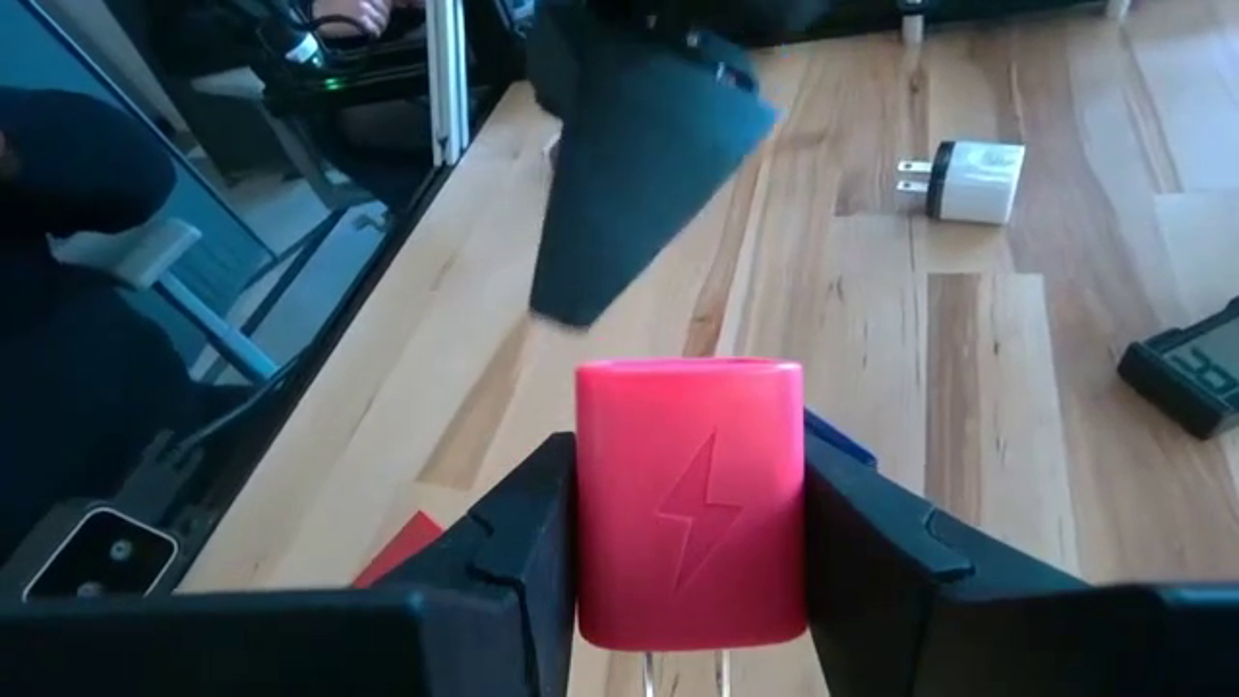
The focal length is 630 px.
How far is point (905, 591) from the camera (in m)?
0.07
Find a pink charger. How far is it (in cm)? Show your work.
Position in the image: (690, 498)
Endpoints: (688, 359), (691, 650)
Apparent size = √((691 - 688)² + (650 - 359)²) = 291 px
True size ≈ 3.9 cm
Depth = focal length · true size / apparent size = 630 · 3.9 / 291 = 8.4 cm
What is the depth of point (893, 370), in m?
0.26
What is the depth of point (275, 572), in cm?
28.0
